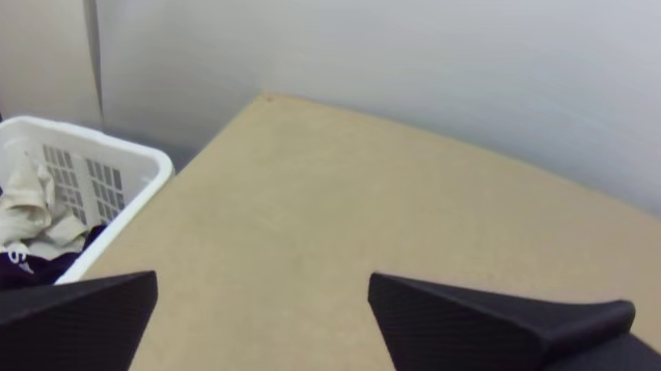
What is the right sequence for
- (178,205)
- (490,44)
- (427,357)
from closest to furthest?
(427,357)
(178,205)
(490,44)

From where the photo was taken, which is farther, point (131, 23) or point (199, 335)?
point (131, 23)

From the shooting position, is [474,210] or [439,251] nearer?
[439,251]

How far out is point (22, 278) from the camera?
324 mm

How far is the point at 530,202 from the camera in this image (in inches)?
18.19

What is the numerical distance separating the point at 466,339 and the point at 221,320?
0.23m

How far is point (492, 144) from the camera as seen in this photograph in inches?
22.42

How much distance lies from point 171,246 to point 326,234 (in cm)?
15.1

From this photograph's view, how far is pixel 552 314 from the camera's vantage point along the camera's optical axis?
0.06m

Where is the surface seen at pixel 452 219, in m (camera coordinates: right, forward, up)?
(0.145, 0.404, -0.038)

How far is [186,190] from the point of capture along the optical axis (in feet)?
1.22

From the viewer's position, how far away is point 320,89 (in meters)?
0.57

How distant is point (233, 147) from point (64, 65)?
574 mm

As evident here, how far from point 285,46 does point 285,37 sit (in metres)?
0.01

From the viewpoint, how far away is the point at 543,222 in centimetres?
43.1

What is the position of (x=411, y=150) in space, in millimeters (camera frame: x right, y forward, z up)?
(118, 510, 50)

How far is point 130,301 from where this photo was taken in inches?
3.06

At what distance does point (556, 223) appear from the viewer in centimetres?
43.5

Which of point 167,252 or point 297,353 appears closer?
point 297,353

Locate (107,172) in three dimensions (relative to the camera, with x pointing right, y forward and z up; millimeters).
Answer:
(-320, 446, 20)

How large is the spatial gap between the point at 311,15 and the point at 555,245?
0.47m

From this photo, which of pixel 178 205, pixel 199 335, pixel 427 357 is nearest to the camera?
pixel 427 357

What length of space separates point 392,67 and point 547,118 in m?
0.28
